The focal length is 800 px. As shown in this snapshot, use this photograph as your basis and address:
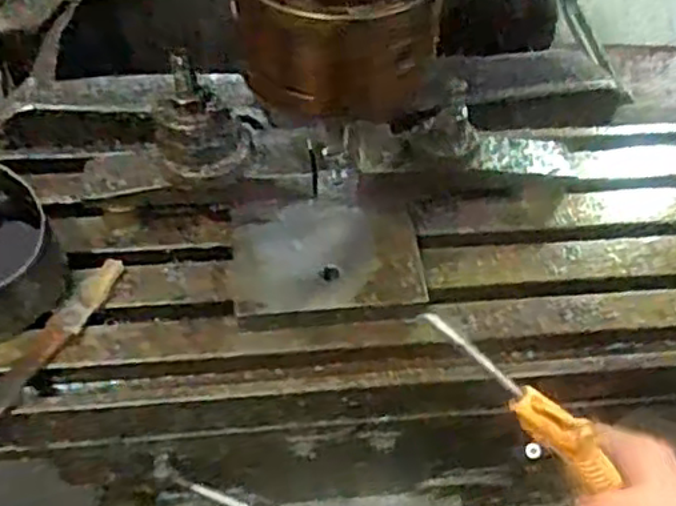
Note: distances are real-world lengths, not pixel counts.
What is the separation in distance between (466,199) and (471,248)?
6.1 cm

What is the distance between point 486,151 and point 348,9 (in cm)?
19.9

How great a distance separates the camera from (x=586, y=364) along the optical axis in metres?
0.515

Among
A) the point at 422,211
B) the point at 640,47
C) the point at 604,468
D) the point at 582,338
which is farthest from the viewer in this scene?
the point at 640,47

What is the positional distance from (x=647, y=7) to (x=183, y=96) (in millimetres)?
1561

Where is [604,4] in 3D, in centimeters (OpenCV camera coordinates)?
(59.9, -55.9, 177.4)

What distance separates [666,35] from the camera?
1831 mm

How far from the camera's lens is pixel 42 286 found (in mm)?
532

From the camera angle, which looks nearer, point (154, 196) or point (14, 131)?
point (154, 196)

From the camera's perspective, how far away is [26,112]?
655mm

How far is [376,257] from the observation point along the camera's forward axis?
0.551 meters

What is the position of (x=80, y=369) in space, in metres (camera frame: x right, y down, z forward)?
(-0.169, 0.077, 0.530)

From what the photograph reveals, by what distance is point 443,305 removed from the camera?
54.7cm

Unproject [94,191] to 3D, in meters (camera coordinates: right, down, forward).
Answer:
(-0.171, -0.044, 0.567)

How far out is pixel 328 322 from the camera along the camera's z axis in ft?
1.767

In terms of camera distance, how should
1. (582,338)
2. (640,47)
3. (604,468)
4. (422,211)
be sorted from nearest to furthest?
1. (604,468)
2. (582,338)
3. (422,211)
4. (640,47)

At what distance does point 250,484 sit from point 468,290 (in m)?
0.251

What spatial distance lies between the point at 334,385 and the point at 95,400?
0.146 meters

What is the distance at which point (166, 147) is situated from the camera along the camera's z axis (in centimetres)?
54.6

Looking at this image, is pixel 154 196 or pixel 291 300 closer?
pixel 291 300

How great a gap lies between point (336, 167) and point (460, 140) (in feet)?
0.298

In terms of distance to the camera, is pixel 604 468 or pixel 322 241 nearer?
pixel 604 468

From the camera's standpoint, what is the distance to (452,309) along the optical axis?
1.798 feet
